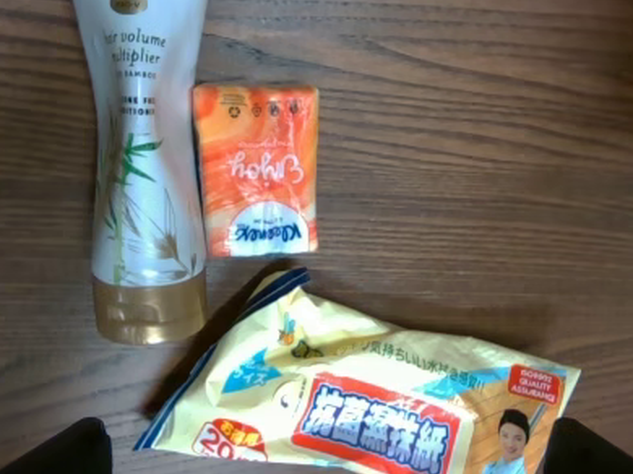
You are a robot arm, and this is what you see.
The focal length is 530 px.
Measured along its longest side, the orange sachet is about 7.3 cm.
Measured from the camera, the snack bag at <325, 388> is 27.1 cm away.
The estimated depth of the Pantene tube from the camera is 17.4 cm.
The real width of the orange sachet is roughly 4.8 cm.
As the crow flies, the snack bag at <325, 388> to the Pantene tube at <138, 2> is 19.1 cm.
